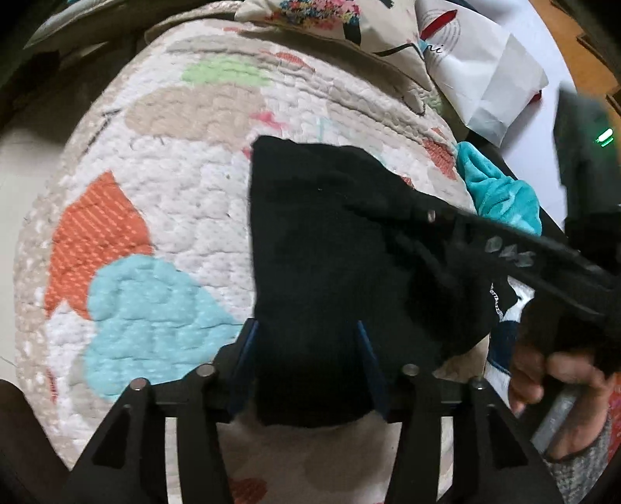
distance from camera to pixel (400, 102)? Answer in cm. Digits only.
38.5
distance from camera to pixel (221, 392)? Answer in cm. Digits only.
6.7
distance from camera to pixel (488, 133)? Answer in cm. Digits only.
43.4
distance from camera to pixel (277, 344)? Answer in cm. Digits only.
13.0
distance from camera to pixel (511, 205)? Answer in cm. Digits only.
32.6
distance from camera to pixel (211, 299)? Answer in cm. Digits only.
13.0
